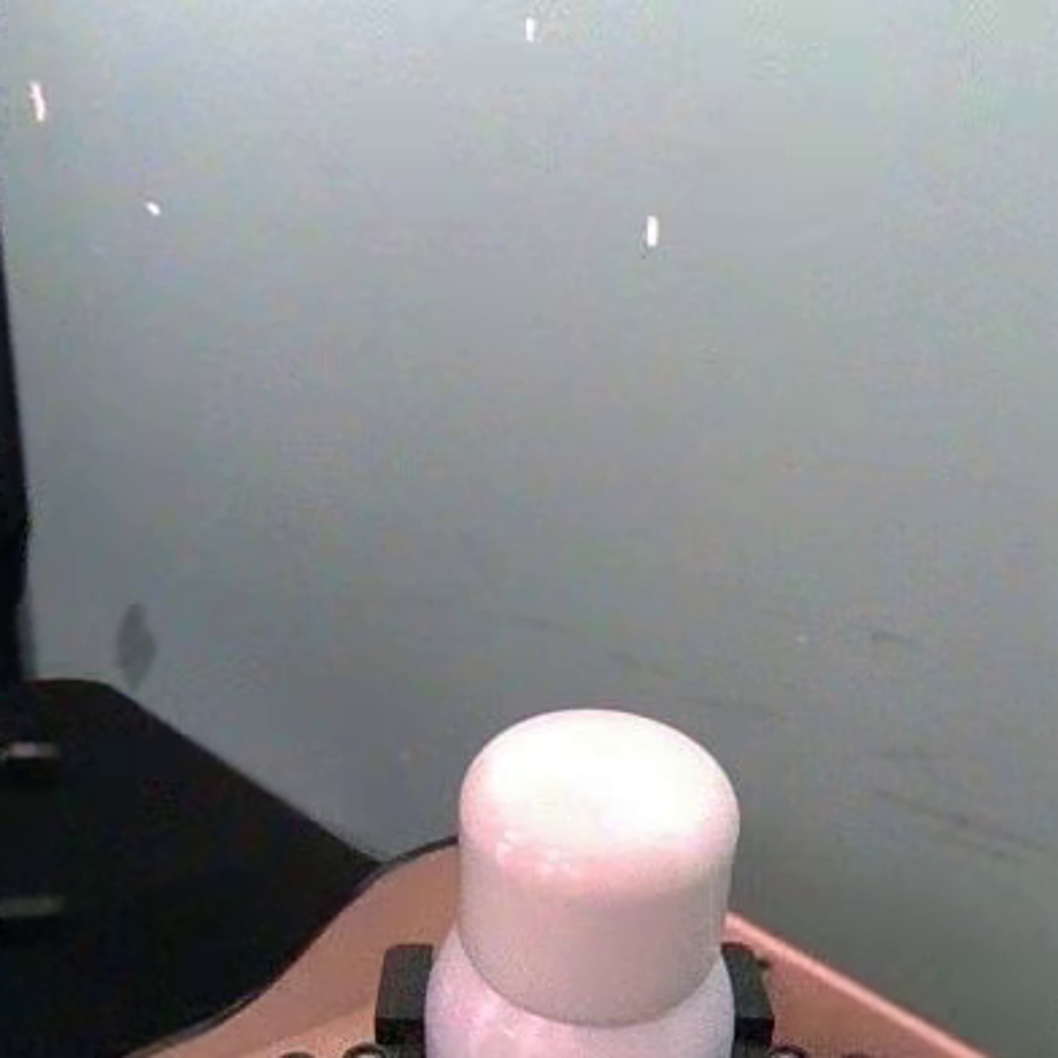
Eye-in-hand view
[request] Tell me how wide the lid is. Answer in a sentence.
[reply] To grasp the lid, the gripper must open about 1.2 inches.
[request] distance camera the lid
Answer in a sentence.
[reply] The distance from the camera to the lid comes out to 4.7 inches.
